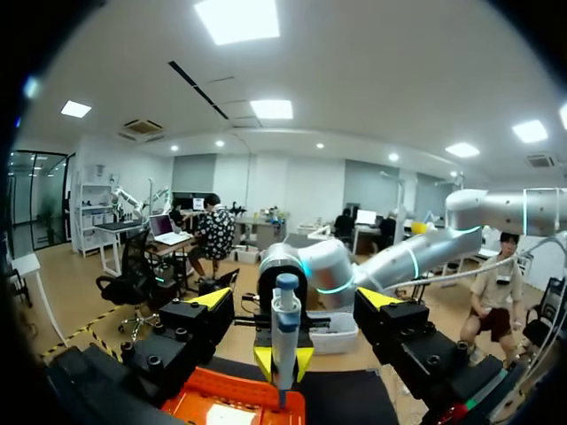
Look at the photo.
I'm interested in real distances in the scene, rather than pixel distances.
Query: The spot at pixel (406,279) and the spot at pixel (151,166): distance? Tell me briefly.
Result: Around 19.8 feet.
Query: Camera-to-spot at pixel (408,151) range? Tell me briefly.
Result: It's 10.8 feet away.
Query: Who is nearer to the camera, the spot at pixel (344,337) or the spot at pixel (151,166)? Tell me briefly.
Result: The spot at pixel (344,337) is nearer the lens.
Query: Estimate, in the real 3D scene, the distance from the spot at pixel (344,337) to the spot at pixel (386,276). Tell me briefly.
Result: Roughly 3.7 feet.
Query: Tell me the distance between the spot at pixel (408,151) and the spot at pixel (328,198). Tell me briefly.
Result: approx 8.0 feet
Query: How far from the camera would you say the spot at pixel (277,235) is? Tell me briefly.
Result: It's about 12.2 feet away.
Query: How much farther from the viewer is the spot at pixel (328,198) than the spot at pixel (406,279)? Tell me briefly.
Result: Close to 15.0 feet.
Query: Tell me how far into the scene the spot at pixel (386,276) sits, measured from the camera. Tell me briefly.
Result: 1.2 feet, roughly.
